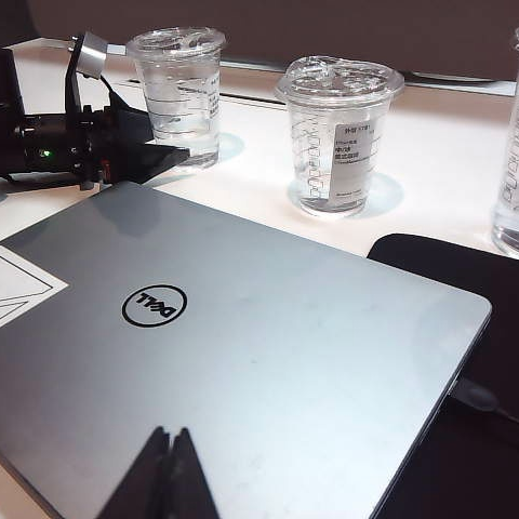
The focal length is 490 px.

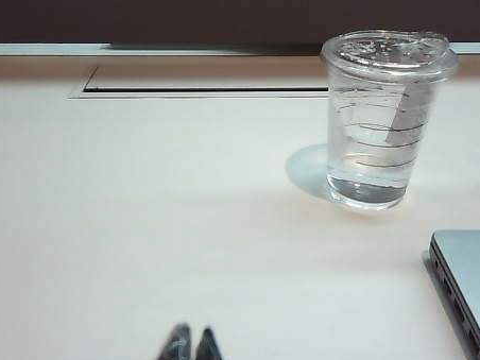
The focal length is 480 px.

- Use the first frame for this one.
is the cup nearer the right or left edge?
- Left
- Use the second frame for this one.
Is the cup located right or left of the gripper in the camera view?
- Right
